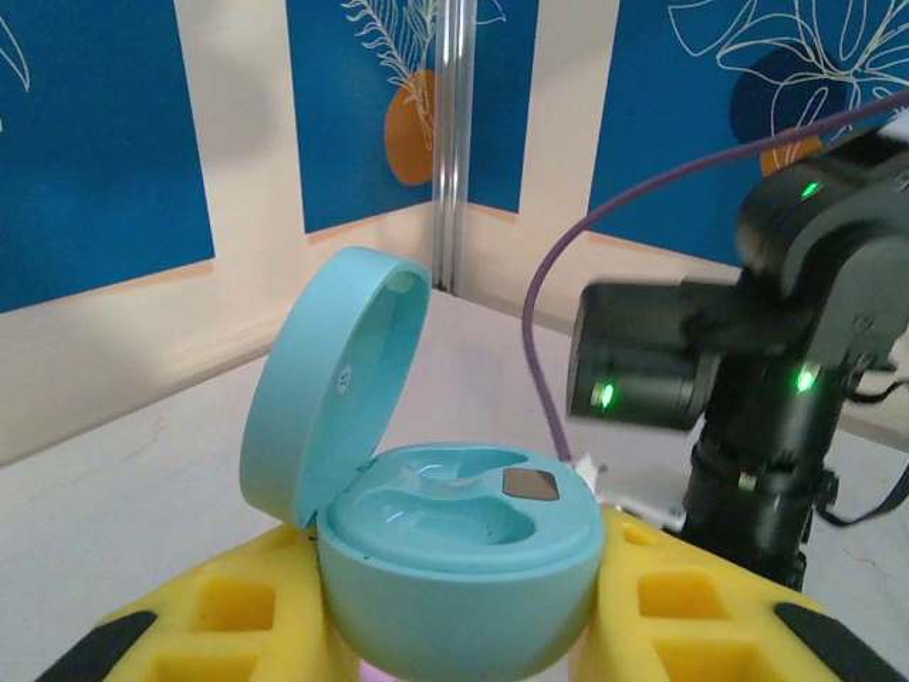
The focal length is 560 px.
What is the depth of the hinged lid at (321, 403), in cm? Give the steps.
Actual span ~ 3.7 cm
Endpoints: (275, 516), (385, 252)
Apparent span = sqrt((385 - 275)**2 + (516 - 252)**2) = 286 px
Depth = focal length * actual span / apparent span = 560 * 3.7 / 286 = 7.2 cm
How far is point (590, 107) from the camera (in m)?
0.725
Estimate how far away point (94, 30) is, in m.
0.474
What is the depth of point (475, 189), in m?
0.882
